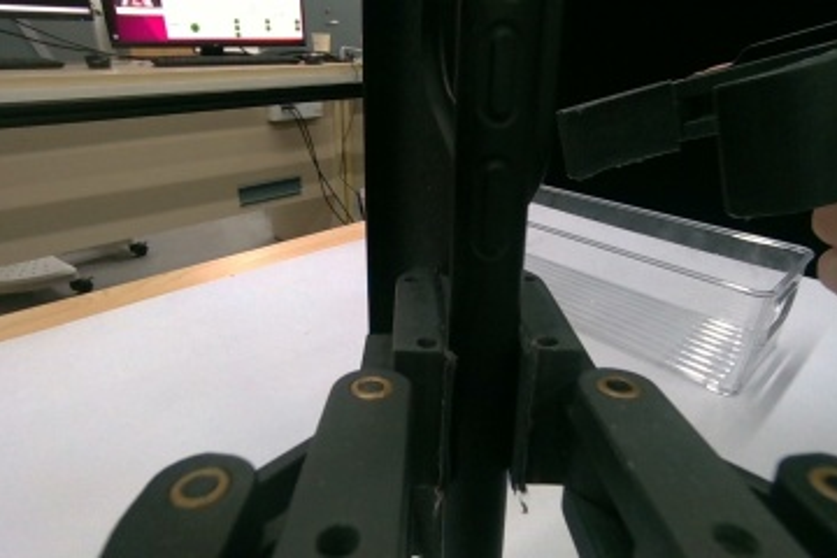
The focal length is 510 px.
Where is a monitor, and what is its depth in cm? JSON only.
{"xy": [205, 26], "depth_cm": 163.2}
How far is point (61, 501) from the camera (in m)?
0.240
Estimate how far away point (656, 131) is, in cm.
16.9
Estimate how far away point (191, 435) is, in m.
0.280
